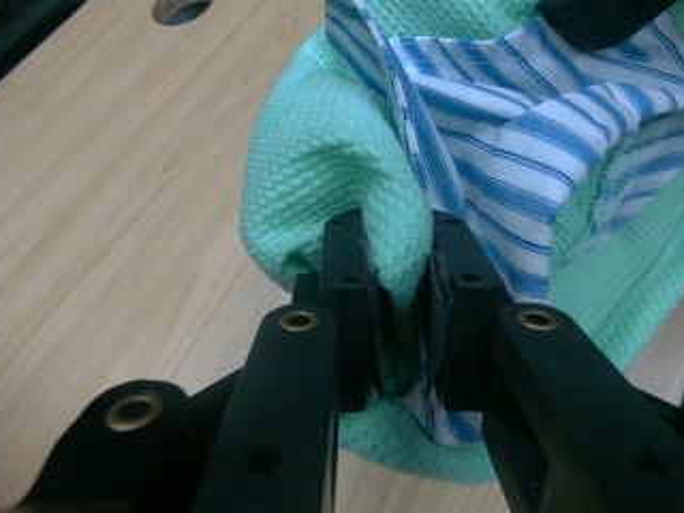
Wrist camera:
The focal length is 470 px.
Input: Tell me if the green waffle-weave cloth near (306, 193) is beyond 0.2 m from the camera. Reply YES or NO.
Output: NO
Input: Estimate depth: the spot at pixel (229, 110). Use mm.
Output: 293
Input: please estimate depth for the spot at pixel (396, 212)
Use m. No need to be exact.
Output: 0.09
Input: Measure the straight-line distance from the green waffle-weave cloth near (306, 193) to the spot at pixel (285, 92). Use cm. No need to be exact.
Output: 3
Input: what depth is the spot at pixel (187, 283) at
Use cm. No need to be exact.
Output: 24
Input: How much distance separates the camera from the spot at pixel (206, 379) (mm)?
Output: 219
